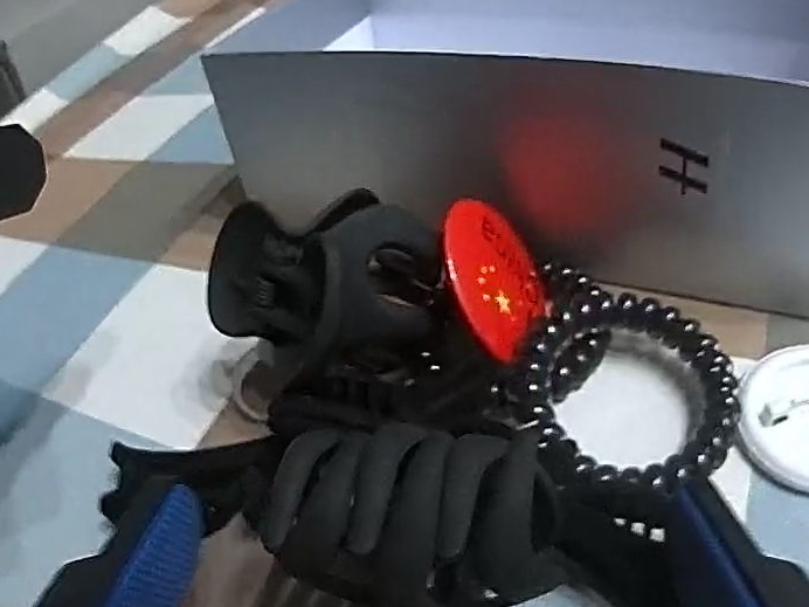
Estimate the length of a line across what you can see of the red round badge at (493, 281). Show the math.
Actual size ≈ 3.6 cm
Opposite edges: (453, 202), (525, 345)
Size in pixels = sqrt((525 - 453)^2 + (345 - 202)^2) = 160 px
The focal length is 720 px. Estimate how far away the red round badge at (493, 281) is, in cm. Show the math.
Distance from the camera = focal length * actual size / size in pixels = 720 * 3.6 / 160 = 16.2 cm
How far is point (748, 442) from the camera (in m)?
0.144
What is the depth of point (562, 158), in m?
0.173
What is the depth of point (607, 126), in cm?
16.2
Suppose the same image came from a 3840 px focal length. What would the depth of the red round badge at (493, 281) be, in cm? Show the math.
Distance from the camera = focal length * actual size / size in pixels = 3840 * 3.6 / 160 = 86.4 cm
